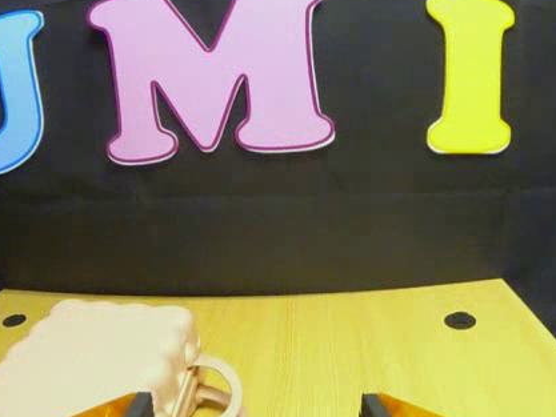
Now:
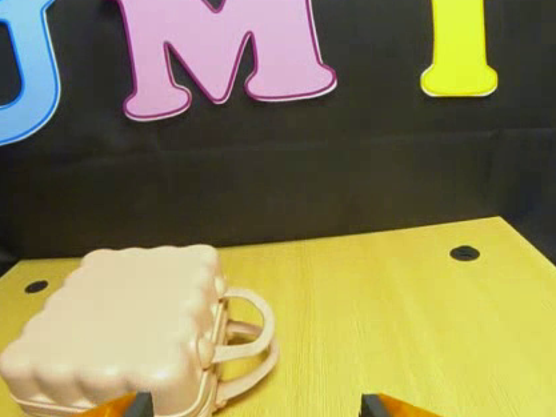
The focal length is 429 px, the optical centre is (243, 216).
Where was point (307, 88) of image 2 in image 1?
[302, 140]
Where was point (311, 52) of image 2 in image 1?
[309, 100]
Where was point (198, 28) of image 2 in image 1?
[188, 68]
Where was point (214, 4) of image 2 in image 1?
[206, 42]
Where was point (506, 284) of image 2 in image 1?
[497, 355]
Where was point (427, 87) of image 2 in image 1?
[433, 142]
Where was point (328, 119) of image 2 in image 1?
[324, 172]
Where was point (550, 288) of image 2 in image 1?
[545, 364]
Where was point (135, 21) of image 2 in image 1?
[122, 57]
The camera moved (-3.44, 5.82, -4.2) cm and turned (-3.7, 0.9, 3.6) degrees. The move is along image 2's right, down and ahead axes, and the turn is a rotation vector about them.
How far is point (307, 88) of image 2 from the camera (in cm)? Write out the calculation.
In image 1: (302, 140)
Lens distortion: too large to triangulate
Depth by eye ≈ 67.6 cm
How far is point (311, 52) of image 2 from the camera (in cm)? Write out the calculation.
In image 1: (309, 100)
Lens distortion: too large to triangulate
Depth by eye ≈ 64.5 cm
